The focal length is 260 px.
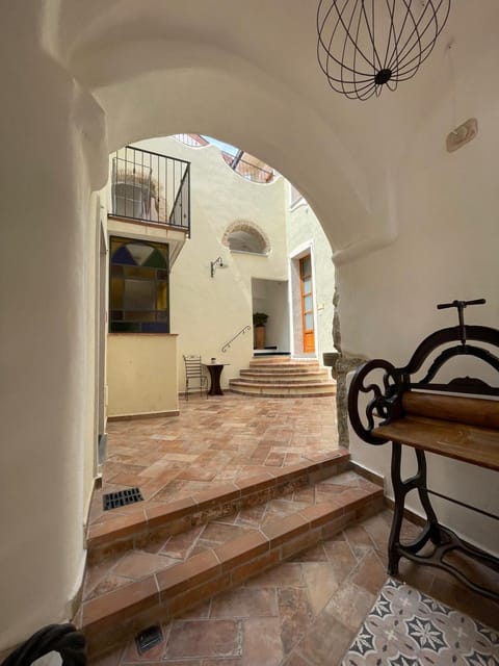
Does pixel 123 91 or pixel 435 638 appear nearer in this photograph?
pixel 435 638

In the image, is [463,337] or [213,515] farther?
[213,515]

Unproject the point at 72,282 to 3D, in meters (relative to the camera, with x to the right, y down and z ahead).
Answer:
(-0.68, -0.19, 1.01)

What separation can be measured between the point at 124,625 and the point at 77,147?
1.94 m

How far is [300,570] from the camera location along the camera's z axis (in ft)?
4.58

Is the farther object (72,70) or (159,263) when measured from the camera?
(159,263)

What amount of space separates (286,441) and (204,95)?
2729 mm

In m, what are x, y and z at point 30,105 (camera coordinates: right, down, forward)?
(-0.72, -0.74, 0.87)

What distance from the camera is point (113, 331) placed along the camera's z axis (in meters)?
4.88

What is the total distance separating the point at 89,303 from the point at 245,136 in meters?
1.50

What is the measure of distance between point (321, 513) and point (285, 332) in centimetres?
715

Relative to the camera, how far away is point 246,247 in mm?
8812

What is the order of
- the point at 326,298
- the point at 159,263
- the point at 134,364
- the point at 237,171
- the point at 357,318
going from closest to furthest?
the point at 357,318 → the point at 134,364 → the point at 159,263 → the point at 326,298 → the point at 237,171

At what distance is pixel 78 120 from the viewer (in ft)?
3.47

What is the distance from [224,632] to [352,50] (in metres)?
2.87

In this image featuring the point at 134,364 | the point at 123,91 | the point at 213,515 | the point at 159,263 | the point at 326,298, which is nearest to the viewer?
the point at 123,91

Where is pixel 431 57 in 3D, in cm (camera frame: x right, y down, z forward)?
(102, -154, 148)

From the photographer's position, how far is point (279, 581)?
1.33 metres

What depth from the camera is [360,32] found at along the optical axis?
1.39 m

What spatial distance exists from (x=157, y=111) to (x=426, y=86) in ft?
5.26

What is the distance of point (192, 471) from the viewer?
2.01 m

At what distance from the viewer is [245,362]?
275 inches

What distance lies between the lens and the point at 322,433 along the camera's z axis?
9.35 feet
